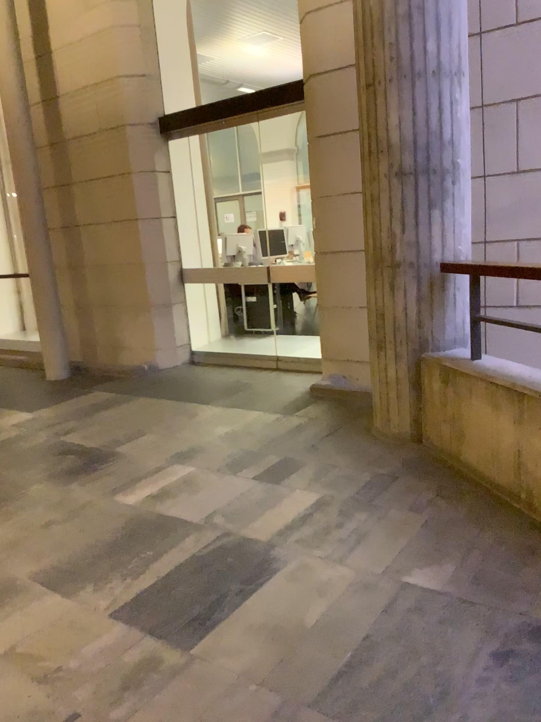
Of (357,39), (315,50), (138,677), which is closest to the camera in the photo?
(138,677)

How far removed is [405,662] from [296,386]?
3.01 meters

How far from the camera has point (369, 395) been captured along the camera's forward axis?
3.99 m

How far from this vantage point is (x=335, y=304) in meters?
4.45

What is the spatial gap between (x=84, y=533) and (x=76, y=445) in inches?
48.0

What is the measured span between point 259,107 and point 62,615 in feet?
13.1

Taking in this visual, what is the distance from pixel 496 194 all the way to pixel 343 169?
40.6 inches

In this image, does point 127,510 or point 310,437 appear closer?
point 127,510

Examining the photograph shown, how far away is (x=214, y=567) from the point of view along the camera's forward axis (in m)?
2.15

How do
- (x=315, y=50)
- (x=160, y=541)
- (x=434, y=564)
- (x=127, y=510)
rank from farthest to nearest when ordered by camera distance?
(x=315, y=50)
(x=127, y=510)
(x=160, y=541)
(x=434, y=564)

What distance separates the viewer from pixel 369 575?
6.57 ft

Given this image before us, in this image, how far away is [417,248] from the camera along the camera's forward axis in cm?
292

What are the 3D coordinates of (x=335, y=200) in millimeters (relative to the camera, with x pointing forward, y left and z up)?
(4191, -462, 1067)

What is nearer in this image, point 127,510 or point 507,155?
point 127,510

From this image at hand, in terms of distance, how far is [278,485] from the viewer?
281 cm

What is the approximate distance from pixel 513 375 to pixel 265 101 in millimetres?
3234

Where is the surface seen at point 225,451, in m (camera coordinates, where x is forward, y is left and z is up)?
(3.31, 0.24, -0.54)

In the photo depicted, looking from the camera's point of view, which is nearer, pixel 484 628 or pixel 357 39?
pixel 484 628

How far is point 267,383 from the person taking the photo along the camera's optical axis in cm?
471

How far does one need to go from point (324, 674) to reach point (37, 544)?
1.39 m

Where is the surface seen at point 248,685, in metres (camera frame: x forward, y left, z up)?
(1.57, 0.06, -0.87)

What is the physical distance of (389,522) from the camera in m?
2.35

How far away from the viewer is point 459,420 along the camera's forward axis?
275 cm
